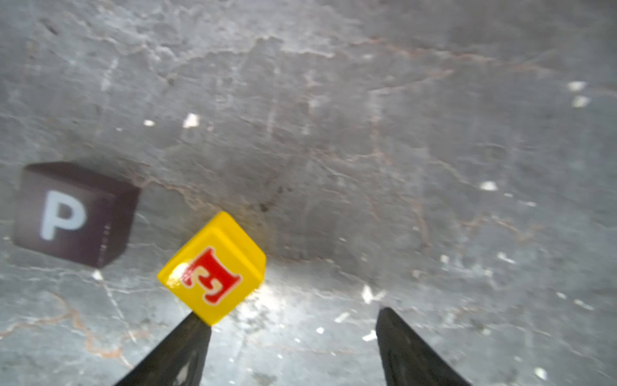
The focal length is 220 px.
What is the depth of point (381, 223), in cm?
10.3
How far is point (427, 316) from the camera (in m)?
0.116
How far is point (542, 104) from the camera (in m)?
0.097
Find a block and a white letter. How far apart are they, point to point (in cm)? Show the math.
Block: at (215, 271), depth ≈ 8.0 cm
White letter: at (54, 221), depth ≈ 7.7 cm
Offset across the image ≈ 5.9 cm
Depth offset = 8.0 - 7.7 = 0.3 cm
Straight-line distance = √(offset across the image² + depth offset²) = √(5.9² + 0.3²) = 5.9 cm
